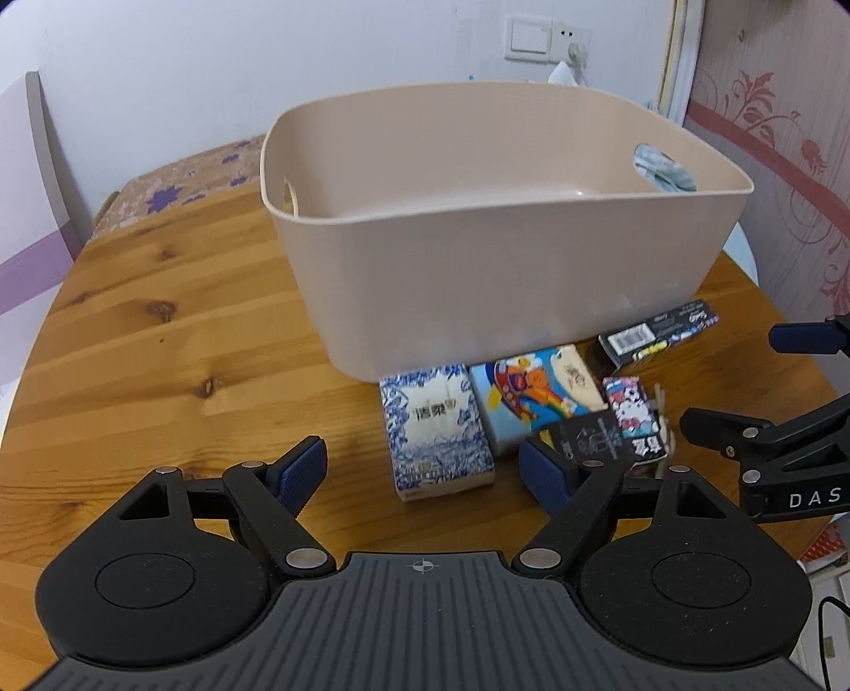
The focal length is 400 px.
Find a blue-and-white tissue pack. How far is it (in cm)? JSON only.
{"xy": [441, 454], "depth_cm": 17.9}
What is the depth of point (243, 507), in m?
0.07
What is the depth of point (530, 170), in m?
0.34
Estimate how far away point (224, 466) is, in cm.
19.7
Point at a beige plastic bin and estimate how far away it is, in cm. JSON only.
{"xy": [476, 221], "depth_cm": 13.9}
